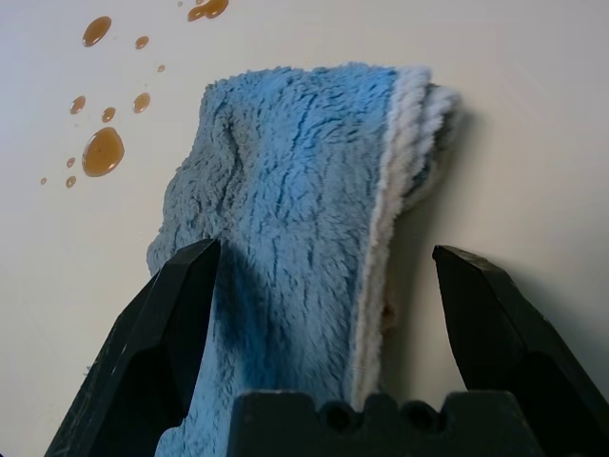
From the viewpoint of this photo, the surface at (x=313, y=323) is 11 cm away.
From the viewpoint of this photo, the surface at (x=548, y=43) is 12 cm away.
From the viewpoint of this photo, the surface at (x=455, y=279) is 11 cm away.
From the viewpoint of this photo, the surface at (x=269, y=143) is 13 cm away.
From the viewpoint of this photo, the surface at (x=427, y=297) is 12 cm away.
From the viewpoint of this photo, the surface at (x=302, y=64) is 17 cm away.
